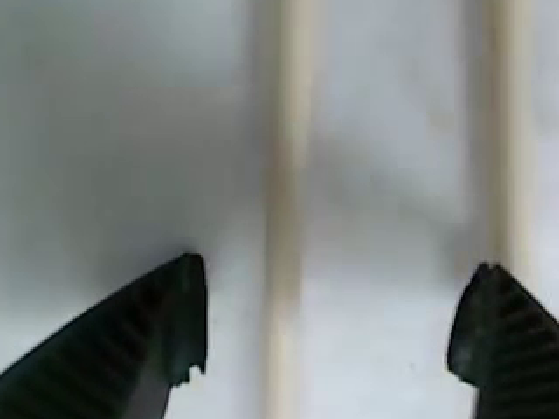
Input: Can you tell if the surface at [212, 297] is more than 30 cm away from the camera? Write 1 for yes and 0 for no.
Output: 0
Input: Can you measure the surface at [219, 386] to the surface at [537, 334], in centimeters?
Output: Roughly 5.7 cm in a straight line.
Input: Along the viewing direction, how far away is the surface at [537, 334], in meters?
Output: The camera is 0.109 m from the surface at [537, 334].
